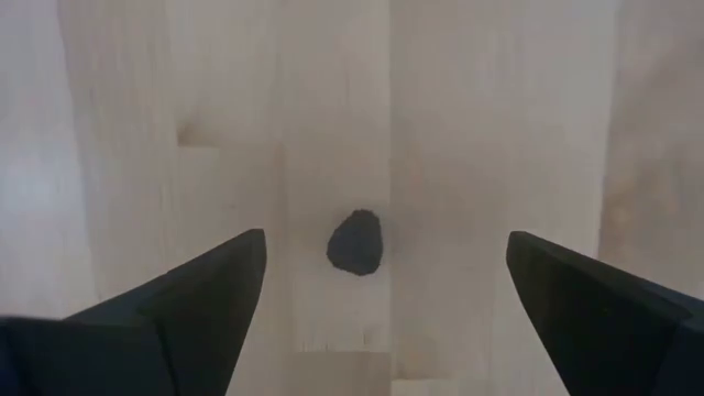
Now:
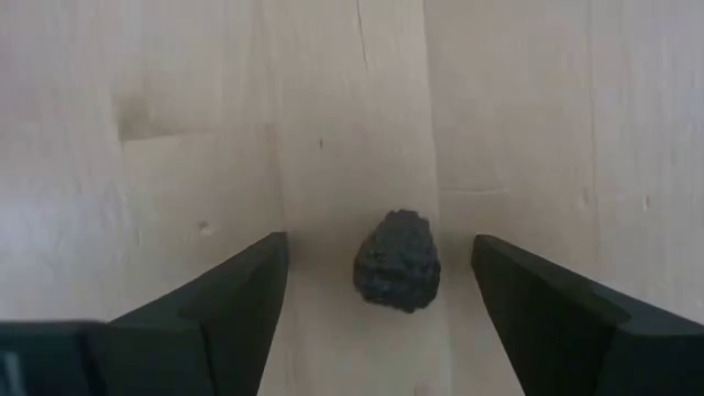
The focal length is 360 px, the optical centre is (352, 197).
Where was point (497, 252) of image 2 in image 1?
on the gripper
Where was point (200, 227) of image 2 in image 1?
[227, 208]
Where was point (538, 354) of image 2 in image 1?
on the gripper
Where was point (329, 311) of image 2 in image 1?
[308, 272]
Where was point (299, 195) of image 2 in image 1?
[295, 193]
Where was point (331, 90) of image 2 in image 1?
[322, 126]
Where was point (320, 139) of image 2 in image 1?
[312, 158]
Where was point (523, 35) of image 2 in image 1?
[450, 103]
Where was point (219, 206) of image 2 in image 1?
[241, 196]
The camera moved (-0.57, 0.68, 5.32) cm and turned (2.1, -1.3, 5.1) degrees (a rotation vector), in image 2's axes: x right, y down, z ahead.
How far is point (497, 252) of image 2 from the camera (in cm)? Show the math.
In image 1: it moves with the camera, so can't triangulate
Depth ≈ 9.1 cm
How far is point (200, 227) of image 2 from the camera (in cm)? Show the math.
In image 1: (227, 208)
Lens distortion: small
Without the rotation = (227, 208) rotated by (-2.1, 1.3, -5.1) degrees = (238, 232)
Disparity in x = 238 - 200 = 38 px
Pixels from centre = 238 - 352 = -114 px
Depth = (focal length × move right - pixels from centre × move ahead) / disparity = (360 × (-0.57) - (-114) × 5.32) / 38 = (-205.2 - (-606.48)) / 38 = 401.28 / 38 = 10.6 cm
